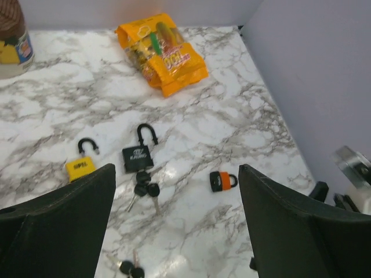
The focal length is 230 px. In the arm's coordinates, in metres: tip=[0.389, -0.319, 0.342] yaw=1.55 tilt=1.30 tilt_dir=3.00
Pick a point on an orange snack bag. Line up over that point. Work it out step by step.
Orange snack bag: at (162, 52)
Where the gripper would land: (112, 213)
Gap right in the picture ≈ 0.056 m
Gap up in the picture ≈ 0.344 m
Picture right, in the arm's axes = (cos(yaw), sin(yaw)) = (cos(1.55), sin(1.55)) = (0.021, 1.000)
Picture up, in the arm's axes = (-sin(yaw), cos(yaw)) = (-1.000, 0.021)
Move = gap right * picture right + gap up * picture up = 0.056 * (0.021, 1.000) + 0.344 * (-1.000, 0.021) = (-0.343, 0.063) m
Target = tip + move = (0.389, -0.319) + (-0.343, 0.063) = (0.046, -0.256) m
Length of the move = sqrt((-0.343)^2 + 0.063^2) = 0.349 m
Lined up to begin with (within 0.02 m)? 0.349 >= 0.02, so no
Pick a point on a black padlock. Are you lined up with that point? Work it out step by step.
Black padlock: at (138, 156)
Where the gripper would land: (112, 213)
Gap right in the picture ≈ 0.032 m
Gap up in the picture ≈ 0.107 m
Picture right, in the arm's axes = (cos(yaw), sin(yaw)) = (cos(1.55), sin(1.55)) = (0.021, 1.000)
Picture up, in the arm's axes = (-sin(yaw), cos(yaw)) = (-1.000, 0.021)
Move = gap right * picture right + gap up * picture up = 0.032 * (0.021, 1.000) + 0.107 * (-1.000, 0.021) = (-0.106, 0.034) m
Target = tip + move = (0.389, -0.319) + (-0.106, 0.034) = (0.283, -0.285) m
Length of the move = sqrt((-0.106)^2 + 0.034^2) = 0.111 m
Lined up (within 0.02 m)? 0.111 >= 0.02, so no
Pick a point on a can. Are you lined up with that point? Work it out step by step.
Can: at (11, 34)
Where the gripper would land: (112, 213)
Gap right in the picture ≈ -0.200 m
Gap up in the picture ≈ 0.255 m
Picture right, in the arm's axes = (cos(yaw), sin(yaw)) = (cos(1.55), sin(1.55)) = (0.021, 1.000)
Picture up, in the arm's axes = (-sin(yaw), cos(yaw)) = (-1.000, 0.021)
Move = gap right * picture right + gap up * picture up = -0.200 * (0.021, 1.000) + 0.255 * (-1.000, 0.021) = (-0.259, -0.195) m
Target = tip + move = (0.389, -0.319) + (-0.259, -0.195) = (0.130, -0.514) m
Length of the move = sqrt((-0.259)^2 + (-0.195)^2) = 0.324 m
Lined up (within 0.02 m)? 0.324 >= 0.02, so no
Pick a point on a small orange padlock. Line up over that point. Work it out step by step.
Small orange padlock: at (222, 181)
Where the gripper would land: (112, 213)
Gap right in the picture ≈ 0.225 m
Gap up in the picture ≈ 0.077 m
Picture right, in the arm's axes = (cos(yaw), sin(yaw)) = (cos(1.55), sin(1.55)) = (0.021, 1.000)
Picture up, in the arm's axes = (-sin(yaw), cos(yaw)) = (-1.000, 0.021)
Move = gap right * picture right + gap up * picture up = 0.225 * (0.021, 1.000) + 0.077 * (-1.000, 0.021) = (-0.072, 0.227) m
Target = tip + move = (0.389, -0.319) + (-0.072, 0.227) = (0.317, -0.092) m
Length of the move = sqrt((-0.072)^2 + 0.227^2) = 0.238 m
Lined up to begin with (within 0.02 m)? 0.238 >= 0.02, so no
